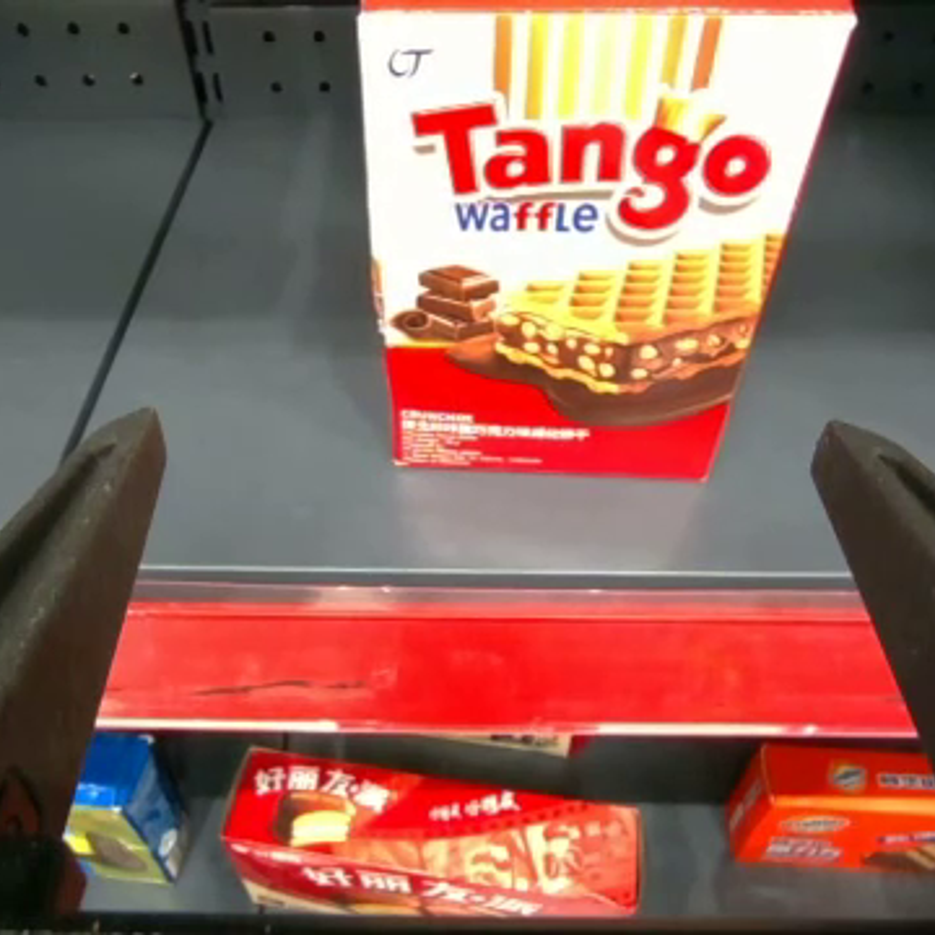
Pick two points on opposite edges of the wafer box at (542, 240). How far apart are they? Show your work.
Actual span ≈ 9.7 cm
Edges: (372, 240), (785, 240)
Apparent span = 785 - 372 = 413 px
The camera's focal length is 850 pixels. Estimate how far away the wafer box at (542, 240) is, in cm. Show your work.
Distance from the camera = focal length · actual span / apparent span = 850 · 9.7 / 413 = 20.0 cm
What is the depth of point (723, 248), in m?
0.199
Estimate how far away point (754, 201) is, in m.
0.189
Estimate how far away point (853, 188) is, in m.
0.369
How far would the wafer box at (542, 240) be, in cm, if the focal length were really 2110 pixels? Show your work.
Distance from the camera = focal length · actual span / apparent span = 2110 · 9.7 / 413 = 49.6 cm
